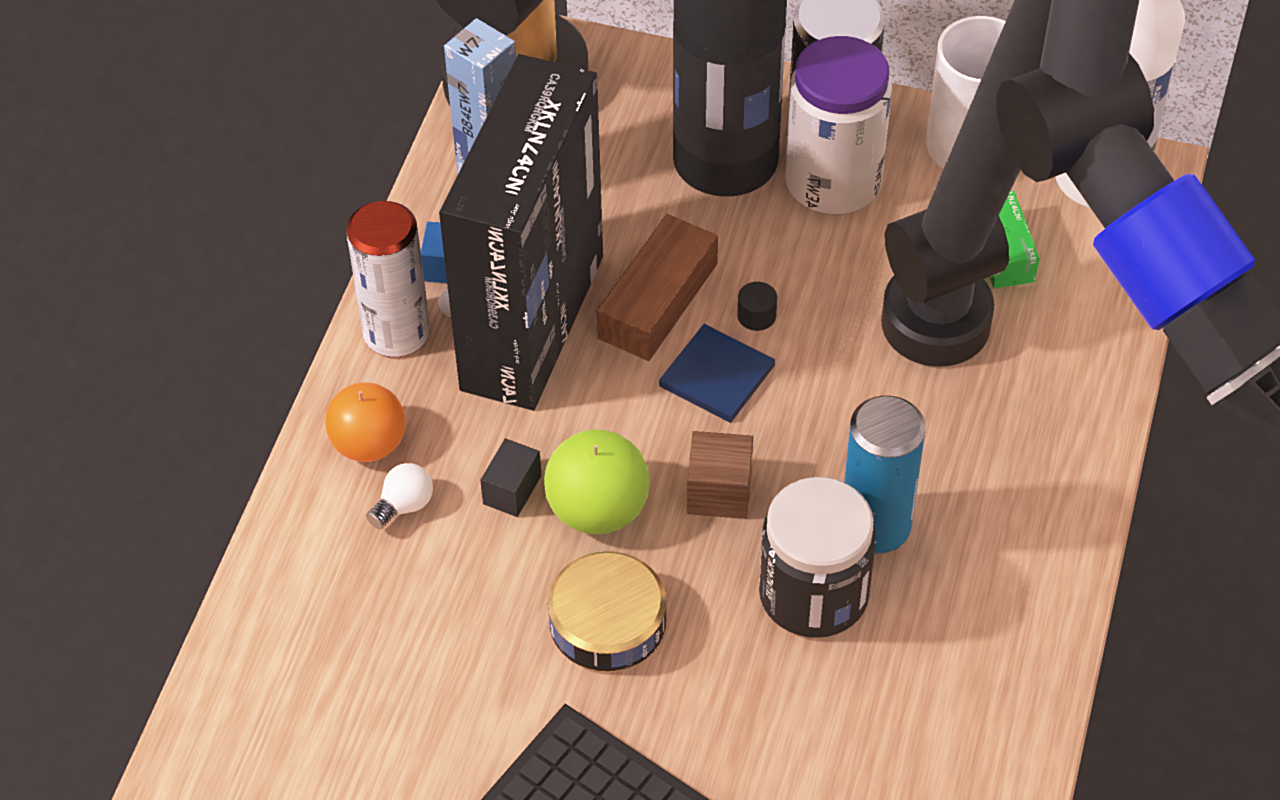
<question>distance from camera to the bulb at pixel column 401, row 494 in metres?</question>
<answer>1.85</answer>
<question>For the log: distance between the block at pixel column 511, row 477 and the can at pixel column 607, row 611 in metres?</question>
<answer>0.14</answer>
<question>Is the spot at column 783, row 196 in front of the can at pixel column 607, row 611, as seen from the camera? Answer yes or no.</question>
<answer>no</answer>
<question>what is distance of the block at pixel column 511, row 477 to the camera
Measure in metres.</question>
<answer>1.85</answer>
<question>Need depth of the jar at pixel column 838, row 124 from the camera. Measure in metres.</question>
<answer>1.95</answer>
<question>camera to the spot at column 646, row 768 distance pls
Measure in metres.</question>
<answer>1.73</answer>
